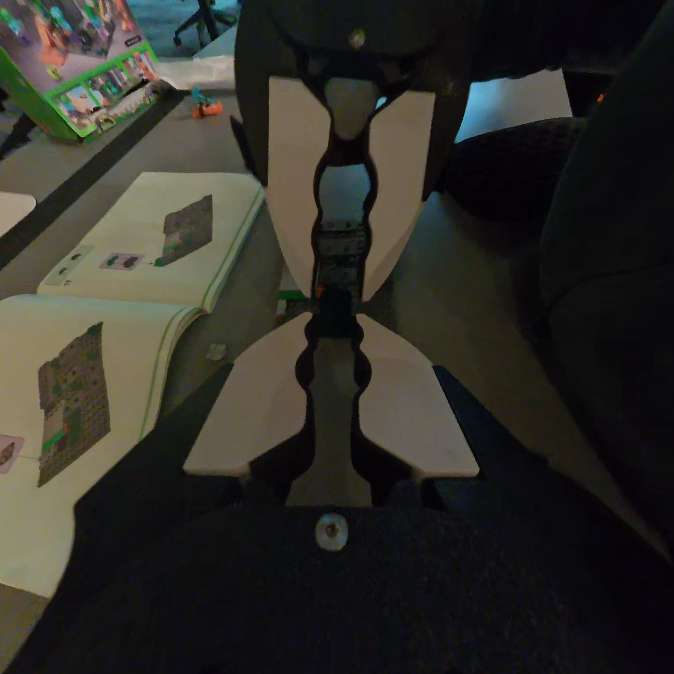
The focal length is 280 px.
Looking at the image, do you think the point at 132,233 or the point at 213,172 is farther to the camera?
the point at 213,172

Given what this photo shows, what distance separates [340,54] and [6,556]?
311 mm

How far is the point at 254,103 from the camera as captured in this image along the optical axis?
0.117 m

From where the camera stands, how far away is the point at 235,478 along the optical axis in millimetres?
62

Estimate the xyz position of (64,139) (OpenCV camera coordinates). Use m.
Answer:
(-0.415, -0.300, 0.430)

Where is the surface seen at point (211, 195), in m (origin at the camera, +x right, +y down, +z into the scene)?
(-0.144, -0.162, 0.324)

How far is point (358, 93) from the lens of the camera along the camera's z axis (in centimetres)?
13.1

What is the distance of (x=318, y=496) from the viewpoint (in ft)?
0.553

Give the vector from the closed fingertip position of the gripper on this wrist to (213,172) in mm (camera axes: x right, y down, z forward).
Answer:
(-150, -193, 204)

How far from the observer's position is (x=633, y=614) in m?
0.122

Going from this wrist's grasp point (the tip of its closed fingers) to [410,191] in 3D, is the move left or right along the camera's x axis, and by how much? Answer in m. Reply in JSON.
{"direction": "right", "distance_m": 0.035}

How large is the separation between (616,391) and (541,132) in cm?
29.8

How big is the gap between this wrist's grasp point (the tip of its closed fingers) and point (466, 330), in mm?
123

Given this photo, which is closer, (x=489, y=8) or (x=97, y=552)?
(x=97, y=552)

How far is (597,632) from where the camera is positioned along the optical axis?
0.042m

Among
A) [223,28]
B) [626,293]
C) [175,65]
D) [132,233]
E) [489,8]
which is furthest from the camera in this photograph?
[223,28]

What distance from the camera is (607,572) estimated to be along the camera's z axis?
13.0cm

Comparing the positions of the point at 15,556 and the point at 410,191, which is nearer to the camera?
the point at 410,191

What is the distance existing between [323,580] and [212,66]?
628mm

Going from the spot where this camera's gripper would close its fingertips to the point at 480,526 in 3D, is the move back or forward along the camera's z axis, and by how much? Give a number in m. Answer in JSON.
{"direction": "back", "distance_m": 0.090}

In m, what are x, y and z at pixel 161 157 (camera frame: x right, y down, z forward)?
(-0.236, -0.242, 0.380)

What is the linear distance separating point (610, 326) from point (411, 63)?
0.536 feet

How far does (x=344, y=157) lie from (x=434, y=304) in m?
0.127

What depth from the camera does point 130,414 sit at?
0.631ft

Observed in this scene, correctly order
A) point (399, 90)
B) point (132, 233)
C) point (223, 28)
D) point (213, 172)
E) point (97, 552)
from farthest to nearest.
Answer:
point (223, 28) → point (213, 172) → point (132, 233) → point (399, 90) → point (97, 552)

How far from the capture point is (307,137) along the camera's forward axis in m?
0.121

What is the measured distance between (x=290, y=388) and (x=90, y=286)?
0.287m
